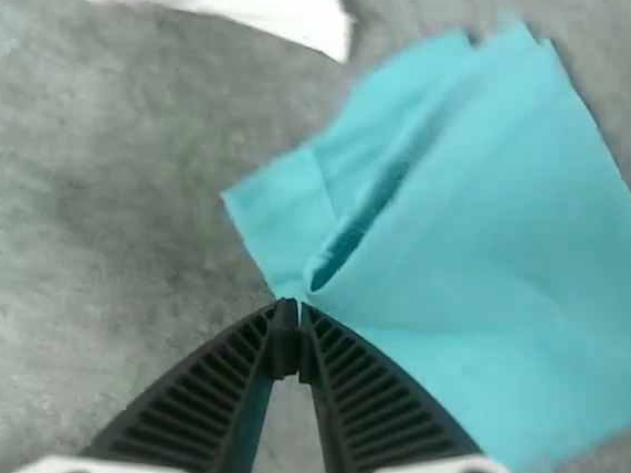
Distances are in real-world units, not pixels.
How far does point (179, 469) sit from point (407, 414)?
0.040 metres

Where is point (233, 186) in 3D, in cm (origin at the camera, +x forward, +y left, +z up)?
(22.0, 3.6, 2.2)

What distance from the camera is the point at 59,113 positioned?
0.220m

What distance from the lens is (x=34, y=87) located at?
219mm

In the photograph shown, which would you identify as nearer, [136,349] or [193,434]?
[193,434]

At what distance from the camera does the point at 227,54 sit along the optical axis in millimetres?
212

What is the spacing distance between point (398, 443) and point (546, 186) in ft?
0.530

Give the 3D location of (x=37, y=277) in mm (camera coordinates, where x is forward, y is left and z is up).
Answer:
(230, 126, -19)

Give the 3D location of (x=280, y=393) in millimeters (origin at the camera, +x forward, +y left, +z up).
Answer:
(232, 16, -73)

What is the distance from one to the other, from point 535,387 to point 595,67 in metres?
0.138

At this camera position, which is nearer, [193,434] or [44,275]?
[193,434]

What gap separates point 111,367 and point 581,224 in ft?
0.717

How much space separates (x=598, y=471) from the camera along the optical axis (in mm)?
228

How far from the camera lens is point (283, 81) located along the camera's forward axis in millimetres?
213

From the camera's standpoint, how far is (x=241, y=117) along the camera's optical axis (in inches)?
8.49

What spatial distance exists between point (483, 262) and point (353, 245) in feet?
0.181

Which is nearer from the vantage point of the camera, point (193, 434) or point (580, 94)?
point (193, 434)

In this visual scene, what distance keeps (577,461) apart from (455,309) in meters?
0.096

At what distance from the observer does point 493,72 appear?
20.5cm

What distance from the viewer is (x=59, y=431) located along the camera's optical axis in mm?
239

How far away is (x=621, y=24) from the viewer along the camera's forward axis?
0.202 meters
